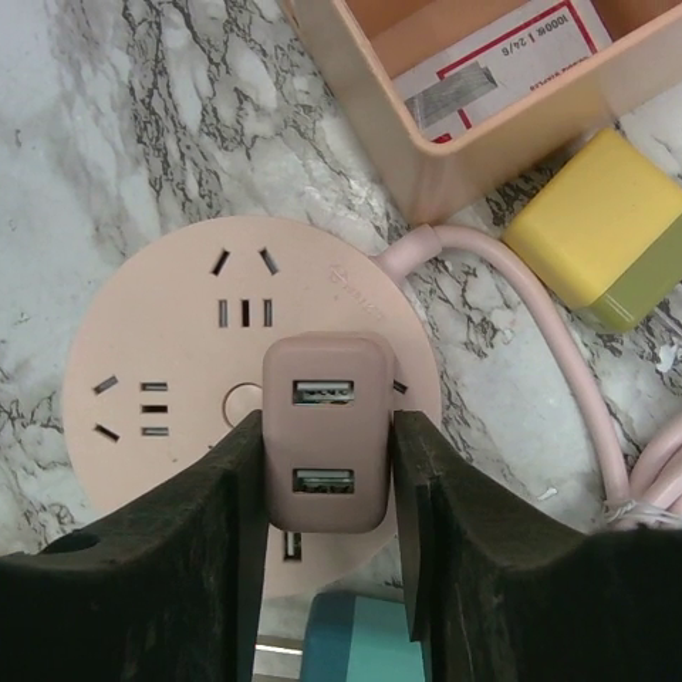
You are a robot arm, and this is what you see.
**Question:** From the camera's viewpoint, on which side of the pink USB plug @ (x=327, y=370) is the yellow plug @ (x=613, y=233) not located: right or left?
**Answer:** left

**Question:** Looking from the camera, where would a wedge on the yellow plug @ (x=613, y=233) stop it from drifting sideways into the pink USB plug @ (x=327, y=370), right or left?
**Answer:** left

